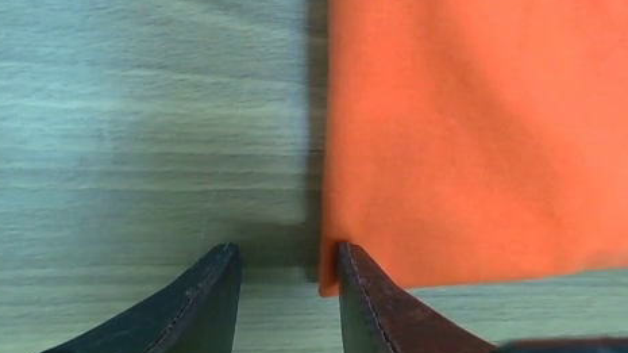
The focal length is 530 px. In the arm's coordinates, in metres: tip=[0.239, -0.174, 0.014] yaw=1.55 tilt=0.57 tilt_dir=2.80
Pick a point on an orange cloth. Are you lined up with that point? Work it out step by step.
Orange cloth: pixel (535, 15)
Spot straight below the gripper: (285, 246)
Error right in the picture ~ 0.060 m
Error up in the picture ~ 0.063 m
Picture right, in the arm's axes = (cos(yaw), sin(yaw)) = (cos(1.55), sin(1.55)) = (0.021, 1.000)
Picture up, in the arm's axes = (-sin(yaw), cos(yaw)) = (-1.000, 0.021)
Move = error right * picture right + error up * picture up = 0.060 * (0.021, 1.000) + 0.063 * (-1.000, 0.021) = (-0.062, 0.061) m
Target = tip + move = (0.239, -0.174) + (-0.062, 0.061) = (0.177, -0.113) m
Length of the move = sqrt((-0.062)**2 + 0.061**2) = 0.087 m
Lined up (within 0.02 m)? 0.087 >= 0.02, so no
